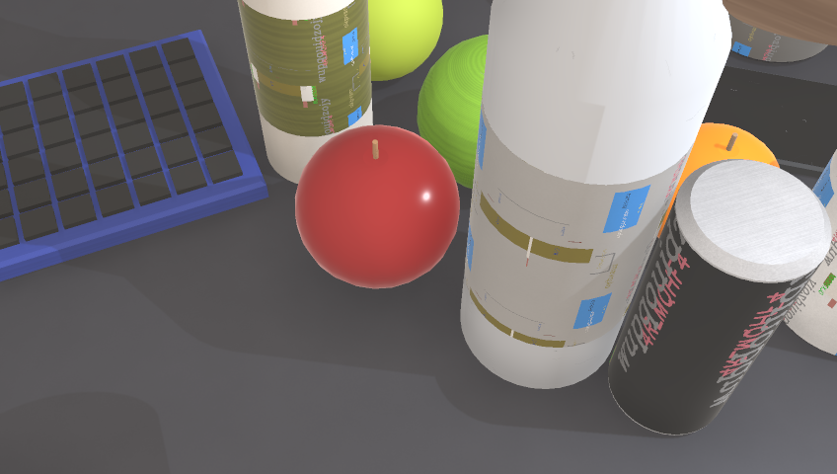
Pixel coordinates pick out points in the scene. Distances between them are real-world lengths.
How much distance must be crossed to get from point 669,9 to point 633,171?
0.188ft

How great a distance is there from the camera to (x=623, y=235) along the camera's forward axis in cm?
31.5

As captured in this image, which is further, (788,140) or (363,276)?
(788,140)

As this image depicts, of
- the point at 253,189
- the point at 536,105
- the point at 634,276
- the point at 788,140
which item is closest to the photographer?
the point at 536,105

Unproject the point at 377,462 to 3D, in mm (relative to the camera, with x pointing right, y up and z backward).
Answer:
(-18, -99, -388)

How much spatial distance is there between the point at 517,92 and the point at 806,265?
0.113 meters

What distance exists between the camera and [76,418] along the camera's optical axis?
39.8 cm

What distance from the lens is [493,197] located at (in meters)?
0.323

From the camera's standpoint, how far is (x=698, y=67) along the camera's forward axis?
0.260 metres

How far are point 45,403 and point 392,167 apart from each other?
19.1 centimetres

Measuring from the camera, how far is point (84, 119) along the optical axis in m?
0.481

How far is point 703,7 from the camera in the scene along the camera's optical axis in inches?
9.89

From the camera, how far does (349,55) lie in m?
0.414

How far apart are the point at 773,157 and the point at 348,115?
0.207 m

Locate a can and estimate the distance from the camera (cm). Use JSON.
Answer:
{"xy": [716, 291], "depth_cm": 30.3}

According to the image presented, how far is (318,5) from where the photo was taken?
380mm

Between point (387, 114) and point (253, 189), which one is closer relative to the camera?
point (253, 189)

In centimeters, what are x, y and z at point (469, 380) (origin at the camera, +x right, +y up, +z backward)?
(2.4, -6.7, -41.2)
